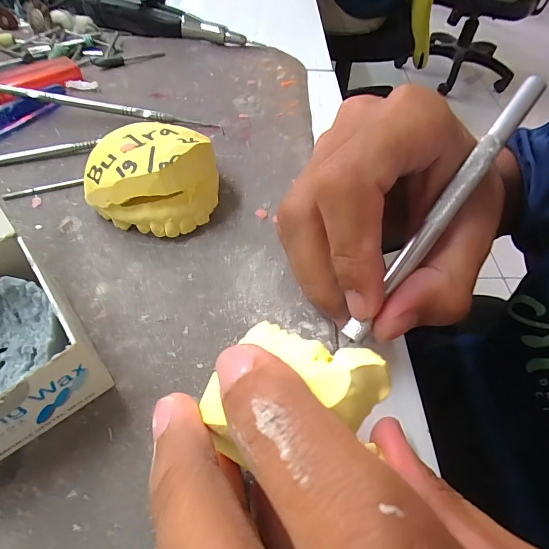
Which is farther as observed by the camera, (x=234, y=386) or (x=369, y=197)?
(x=369, y=197)

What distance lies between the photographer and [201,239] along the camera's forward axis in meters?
0.177

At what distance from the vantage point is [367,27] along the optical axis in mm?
1181

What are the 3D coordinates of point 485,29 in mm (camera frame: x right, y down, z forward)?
(1181, -1368, 2040)

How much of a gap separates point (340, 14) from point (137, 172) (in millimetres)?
1246

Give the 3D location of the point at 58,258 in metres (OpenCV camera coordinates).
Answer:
(-0.098, -0.007, 0.166)

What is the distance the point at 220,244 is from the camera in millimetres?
177

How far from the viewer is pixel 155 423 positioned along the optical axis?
0.283ft

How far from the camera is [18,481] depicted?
11.5 centimetres

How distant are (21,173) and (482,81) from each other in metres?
2.416

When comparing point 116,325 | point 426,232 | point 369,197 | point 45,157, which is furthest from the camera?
point 45,157

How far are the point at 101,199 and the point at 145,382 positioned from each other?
85 millimetres

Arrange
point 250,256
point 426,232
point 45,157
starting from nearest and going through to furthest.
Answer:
point 426,232, point 250,256, point 45,157

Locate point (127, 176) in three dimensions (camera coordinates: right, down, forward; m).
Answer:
(-0.063, -0.042, 0.156)

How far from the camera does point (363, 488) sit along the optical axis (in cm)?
4.9

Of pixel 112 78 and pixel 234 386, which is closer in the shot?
pixel 234 386

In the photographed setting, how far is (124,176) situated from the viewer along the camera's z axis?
156 millimetres

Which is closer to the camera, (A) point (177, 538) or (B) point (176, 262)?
(A) point (177, 538)

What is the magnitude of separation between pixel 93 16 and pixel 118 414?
32.5 centimetres

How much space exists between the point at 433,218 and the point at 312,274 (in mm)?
46

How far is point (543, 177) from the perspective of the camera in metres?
0.286

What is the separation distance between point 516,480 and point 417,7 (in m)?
1.247

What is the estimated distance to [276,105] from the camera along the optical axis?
0.254 m
